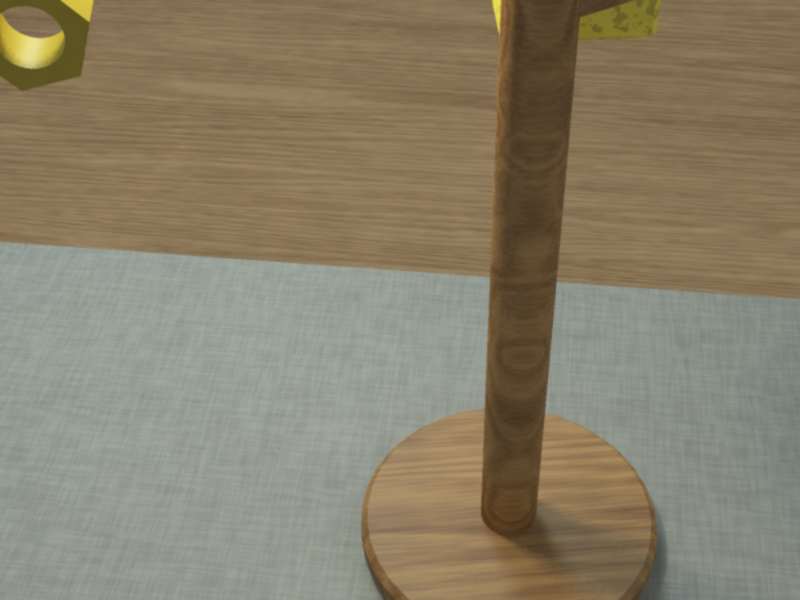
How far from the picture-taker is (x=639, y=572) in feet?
1.729

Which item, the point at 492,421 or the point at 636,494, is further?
the point at 636,494

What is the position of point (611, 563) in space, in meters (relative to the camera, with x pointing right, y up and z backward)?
(0.090, -0.112, -0.531)

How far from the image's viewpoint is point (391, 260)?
1912mm

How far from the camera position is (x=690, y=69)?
7.519 feet

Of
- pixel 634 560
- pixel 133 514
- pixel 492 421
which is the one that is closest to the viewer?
pixel 492 421

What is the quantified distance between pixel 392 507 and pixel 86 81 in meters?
1.905

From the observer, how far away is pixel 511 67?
0.386 meters

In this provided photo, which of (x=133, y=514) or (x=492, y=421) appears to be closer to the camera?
(x=492, y=421)

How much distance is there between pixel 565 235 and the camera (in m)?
1.948

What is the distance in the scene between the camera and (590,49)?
7.708 feet

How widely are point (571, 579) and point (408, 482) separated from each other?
0.285 feet

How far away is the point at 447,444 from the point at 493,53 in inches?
72.81

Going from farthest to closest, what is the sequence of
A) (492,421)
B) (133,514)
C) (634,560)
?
1. (133,514)
2. (634,560)
3. (492,421)

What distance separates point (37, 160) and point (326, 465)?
166.9 centimetres

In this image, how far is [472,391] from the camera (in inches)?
24.60

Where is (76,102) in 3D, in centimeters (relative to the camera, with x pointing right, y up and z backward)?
(-58.5, 35.7, -225.1)

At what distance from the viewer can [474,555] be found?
0.535 m

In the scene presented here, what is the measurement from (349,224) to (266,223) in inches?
5.23

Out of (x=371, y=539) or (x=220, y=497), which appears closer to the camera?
(x=371, y=539)

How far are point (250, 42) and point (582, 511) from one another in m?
1.967

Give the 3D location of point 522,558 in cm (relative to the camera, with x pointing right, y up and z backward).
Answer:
(5.3, -11.1, -53.3)

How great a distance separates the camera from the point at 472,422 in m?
0.591
